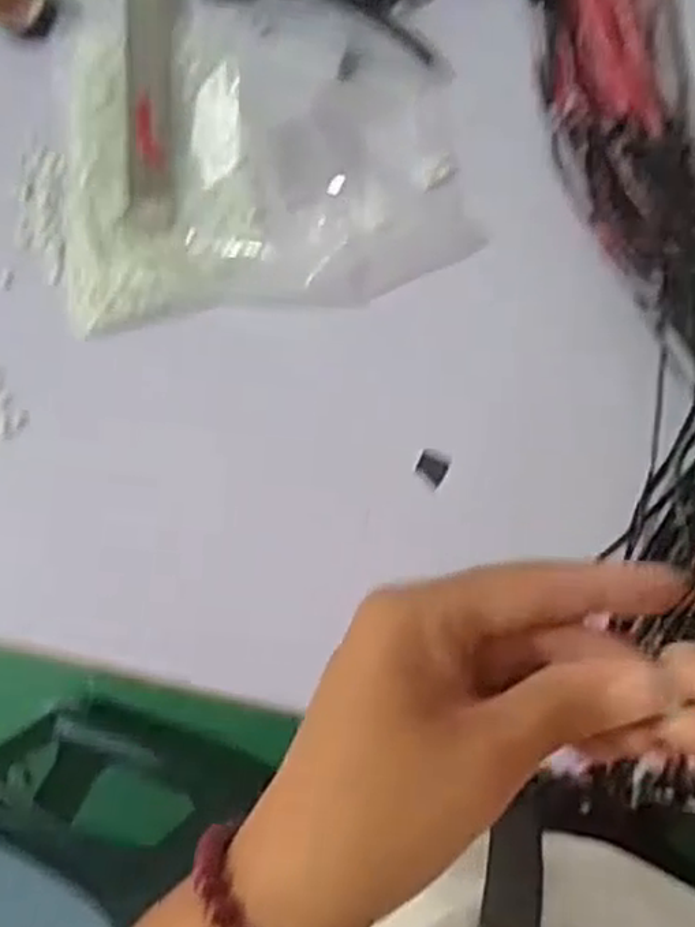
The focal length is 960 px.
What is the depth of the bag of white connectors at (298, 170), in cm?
57.1
